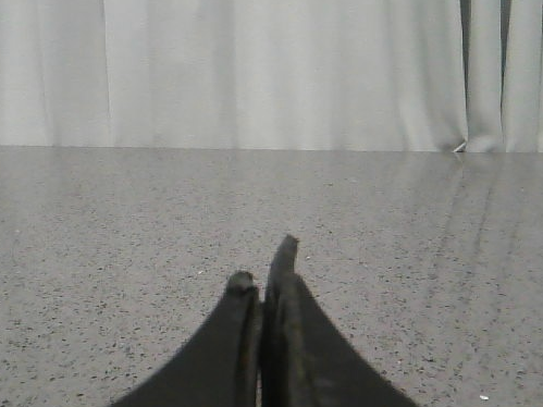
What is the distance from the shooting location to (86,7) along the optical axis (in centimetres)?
71.4

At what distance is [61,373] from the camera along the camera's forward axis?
281 millimetres

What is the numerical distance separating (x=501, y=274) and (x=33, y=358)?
0.320m

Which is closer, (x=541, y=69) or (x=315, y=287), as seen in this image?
(x=315, y=287)

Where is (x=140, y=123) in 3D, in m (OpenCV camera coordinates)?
(-0.190, -0.116, 0.775)

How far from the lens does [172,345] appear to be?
1.002ft

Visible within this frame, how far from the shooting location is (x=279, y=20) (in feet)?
2.393

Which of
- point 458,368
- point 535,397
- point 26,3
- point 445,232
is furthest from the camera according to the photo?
point 26,3

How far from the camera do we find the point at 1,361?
0.952 ft

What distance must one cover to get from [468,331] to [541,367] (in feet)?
0.145

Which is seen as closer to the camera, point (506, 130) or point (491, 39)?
point (491, 39)

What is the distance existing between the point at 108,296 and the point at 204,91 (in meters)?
0.460

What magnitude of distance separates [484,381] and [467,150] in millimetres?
578

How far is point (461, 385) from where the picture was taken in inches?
10.87

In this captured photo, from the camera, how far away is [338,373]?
7.6cm

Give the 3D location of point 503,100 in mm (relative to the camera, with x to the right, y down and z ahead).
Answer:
(339, -151, 782)

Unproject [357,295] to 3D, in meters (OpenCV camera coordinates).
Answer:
(0.059, 0.062, 0.365)

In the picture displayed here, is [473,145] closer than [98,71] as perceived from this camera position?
No

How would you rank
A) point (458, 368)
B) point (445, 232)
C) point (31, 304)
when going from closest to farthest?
point (458, 368), point (31, 304), point (445, 232)

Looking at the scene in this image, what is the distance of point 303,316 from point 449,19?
72.8cm

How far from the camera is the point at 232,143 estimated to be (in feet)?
2.599

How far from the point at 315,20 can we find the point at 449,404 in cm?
58.4

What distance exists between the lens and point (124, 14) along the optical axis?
71.9cm
